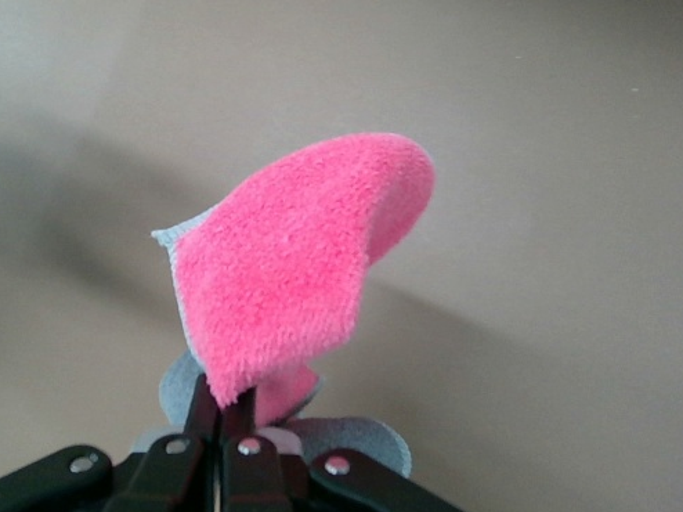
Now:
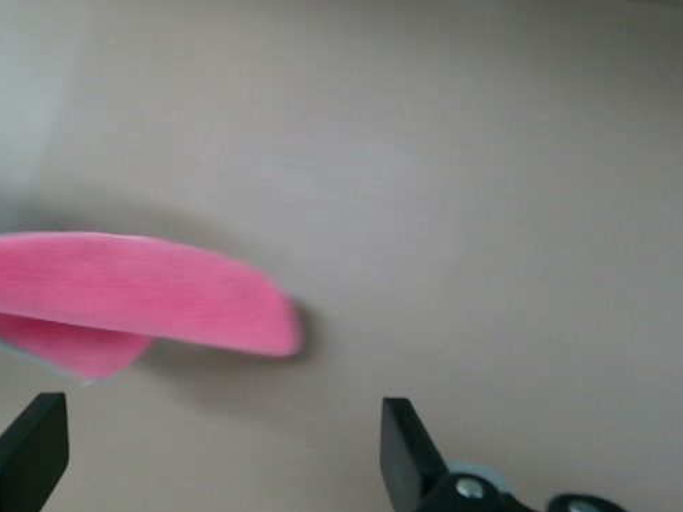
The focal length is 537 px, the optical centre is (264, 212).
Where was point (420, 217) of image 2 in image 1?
[498, 181]
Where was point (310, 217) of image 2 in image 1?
hidden
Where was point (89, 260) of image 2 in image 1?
moved
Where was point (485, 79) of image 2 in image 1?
[582, 47]
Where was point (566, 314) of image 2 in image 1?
[639, 292]
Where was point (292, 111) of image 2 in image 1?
[375, 61]
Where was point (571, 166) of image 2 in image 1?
[663, 144]
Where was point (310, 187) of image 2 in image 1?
hidden
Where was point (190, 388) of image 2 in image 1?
hidden
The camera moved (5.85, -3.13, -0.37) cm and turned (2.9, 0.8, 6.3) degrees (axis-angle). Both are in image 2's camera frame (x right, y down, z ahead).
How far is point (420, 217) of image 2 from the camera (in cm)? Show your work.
Same point in image 1: (498, 181)
Lens distortion: small
With the camera's turn undone = (498, 181) rotated by (-2.9, -0.8, -6.3) degrees = (485, 183)
Shift in x = 485 - 420 = 65 px
Pixels from centre = 485 - 264 = 221 px
Depth = (focal length · move right - pixels from centre · move ahead) / shift = (537 · 5.85 - 221 · (-0.37)) / 65 = (3141.45 - (-81.77)) / 65 = 3223.22 / 65 = 49.6 cm
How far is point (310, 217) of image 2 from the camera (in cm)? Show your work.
Same point in image 1: hidden, so can't triangulate
Depth by eye ≈ 51.4 cm
